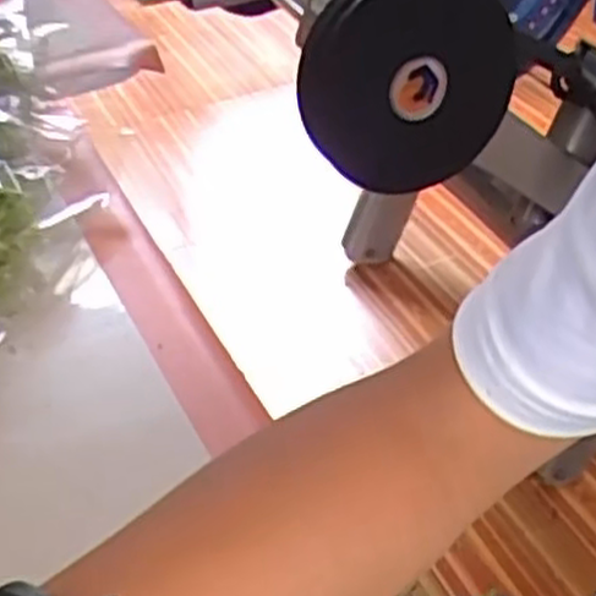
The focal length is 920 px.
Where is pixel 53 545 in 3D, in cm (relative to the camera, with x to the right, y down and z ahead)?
(-9.8, 10.0, 37.4)

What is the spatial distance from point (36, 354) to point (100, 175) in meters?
0.17

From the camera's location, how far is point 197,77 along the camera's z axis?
249.8 cm

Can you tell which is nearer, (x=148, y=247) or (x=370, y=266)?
(x=148, y=247)

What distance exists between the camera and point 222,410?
0.42 m

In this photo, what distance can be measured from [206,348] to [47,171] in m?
0.15

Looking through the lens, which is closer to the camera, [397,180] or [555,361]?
[555,361]

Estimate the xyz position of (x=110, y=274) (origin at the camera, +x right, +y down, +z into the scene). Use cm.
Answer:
(-9.8, -1.1, 49.8)

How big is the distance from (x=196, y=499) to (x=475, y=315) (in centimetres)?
10.6

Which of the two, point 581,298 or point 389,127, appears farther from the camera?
point 389,127

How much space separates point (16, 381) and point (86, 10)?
0.50 metres

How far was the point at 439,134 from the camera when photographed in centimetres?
103.6

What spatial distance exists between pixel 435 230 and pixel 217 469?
5.186ft

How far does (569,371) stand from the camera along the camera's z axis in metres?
0.26

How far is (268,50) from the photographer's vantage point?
7.979 feet

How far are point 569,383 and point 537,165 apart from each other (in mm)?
1051

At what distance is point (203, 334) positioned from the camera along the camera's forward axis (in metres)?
0.46

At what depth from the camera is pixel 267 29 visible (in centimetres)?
238.3

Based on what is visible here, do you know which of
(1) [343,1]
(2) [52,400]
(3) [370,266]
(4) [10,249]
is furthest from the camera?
(3) [370,266]

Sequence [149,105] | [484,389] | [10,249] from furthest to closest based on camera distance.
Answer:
1. [149,105]
2. [10,249]
3. [484,389]

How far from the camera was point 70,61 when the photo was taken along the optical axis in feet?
2.36

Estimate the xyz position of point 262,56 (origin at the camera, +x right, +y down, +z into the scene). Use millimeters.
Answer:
(-86, -615, 2441)

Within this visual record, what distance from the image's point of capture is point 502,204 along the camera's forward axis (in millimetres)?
1348
